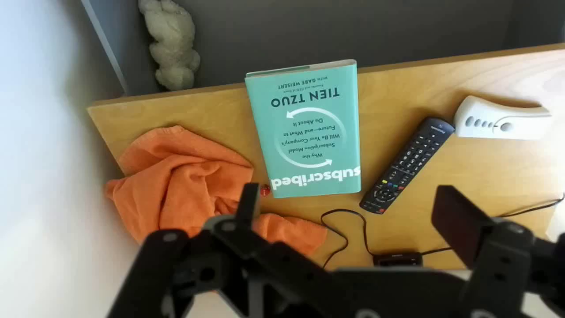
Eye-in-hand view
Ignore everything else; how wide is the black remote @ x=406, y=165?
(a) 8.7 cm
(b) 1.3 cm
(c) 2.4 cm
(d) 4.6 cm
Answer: d
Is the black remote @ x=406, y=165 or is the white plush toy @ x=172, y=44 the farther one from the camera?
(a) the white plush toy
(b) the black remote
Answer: a
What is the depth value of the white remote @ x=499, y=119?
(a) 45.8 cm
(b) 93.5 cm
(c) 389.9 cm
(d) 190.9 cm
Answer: a
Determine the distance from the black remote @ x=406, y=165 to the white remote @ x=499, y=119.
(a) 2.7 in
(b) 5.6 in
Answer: b
